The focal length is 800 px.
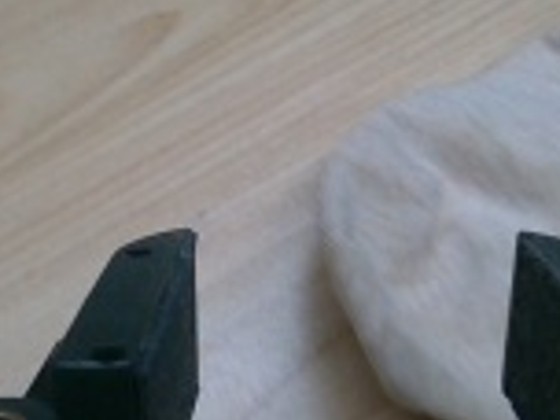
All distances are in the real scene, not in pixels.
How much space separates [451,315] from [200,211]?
0.056 metres

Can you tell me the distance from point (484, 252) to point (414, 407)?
0.037 metres

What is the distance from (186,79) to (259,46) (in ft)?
0.070

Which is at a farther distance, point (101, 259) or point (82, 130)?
point (82, 130)

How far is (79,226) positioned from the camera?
0.164 meters

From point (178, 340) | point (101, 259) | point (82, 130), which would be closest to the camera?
point (178, 340)

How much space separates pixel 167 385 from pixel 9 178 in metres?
0.102

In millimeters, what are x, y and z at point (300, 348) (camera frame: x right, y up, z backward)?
(4, -26, -150)

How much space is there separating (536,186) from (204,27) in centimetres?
9.0

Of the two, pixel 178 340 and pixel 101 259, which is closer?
pixel 178 340

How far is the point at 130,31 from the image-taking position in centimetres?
20.1

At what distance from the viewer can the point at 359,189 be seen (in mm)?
162

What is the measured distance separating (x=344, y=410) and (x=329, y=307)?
0.022 m

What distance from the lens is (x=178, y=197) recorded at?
17.0 cm

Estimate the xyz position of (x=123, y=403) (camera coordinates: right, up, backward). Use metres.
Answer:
(-0.014, -0.018, -0.073)

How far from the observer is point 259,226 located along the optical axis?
0.546ft

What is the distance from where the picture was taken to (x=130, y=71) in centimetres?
19.3

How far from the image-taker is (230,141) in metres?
0.181

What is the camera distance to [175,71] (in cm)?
19.3

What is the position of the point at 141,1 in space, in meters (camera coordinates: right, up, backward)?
(-0.035, 0.053, -0.208)

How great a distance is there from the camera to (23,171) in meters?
0.173

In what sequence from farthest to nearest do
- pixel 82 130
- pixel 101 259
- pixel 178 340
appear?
pixel 82 130
pixel 101 259
pixel 178 340
